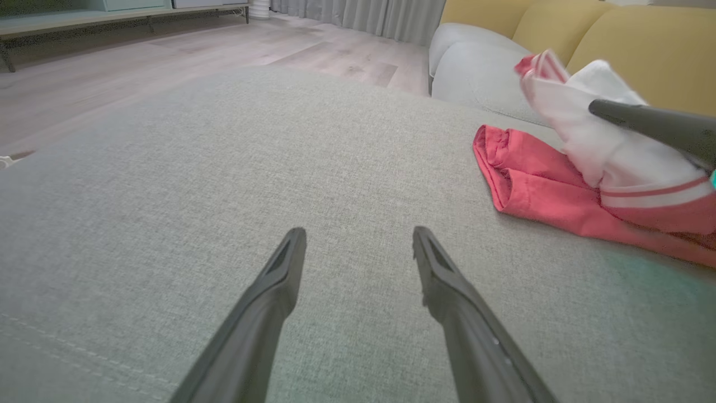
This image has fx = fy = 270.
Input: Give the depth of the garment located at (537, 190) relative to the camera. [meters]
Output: About 0.216 meters.
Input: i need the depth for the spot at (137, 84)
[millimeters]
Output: About 1140 millimeters.
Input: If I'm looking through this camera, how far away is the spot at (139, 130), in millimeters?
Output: About 236 millimeters.
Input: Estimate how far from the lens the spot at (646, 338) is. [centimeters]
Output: About 15.6 centimeters.
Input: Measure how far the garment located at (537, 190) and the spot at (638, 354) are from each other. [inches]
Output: About 4.8 inches.
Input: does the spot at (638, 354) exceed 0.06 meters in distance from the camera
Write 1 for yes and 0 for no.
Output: 1
